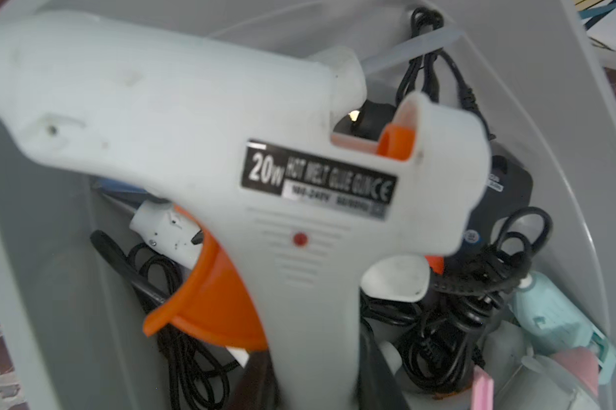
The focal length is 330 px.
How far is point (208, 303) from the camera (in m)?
0.08
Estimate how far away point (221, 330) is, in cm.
8.2
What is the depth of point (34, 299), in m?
0.13
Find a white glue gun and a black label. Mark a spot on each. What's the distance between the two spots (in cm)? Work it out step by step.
White glue gun: at (198, 118), depth ≈ 6.2 cm
Black label: at (300, 176), depth ≈ 6.4 cm
Gap across the image ≈ 2.1 cm
Depth gap = 6.4 − 6.2 = 0.2 cm
Distance = √(gap across the image² + depth gap²) = √(2.1² + 0.2²) = 2.1 cm
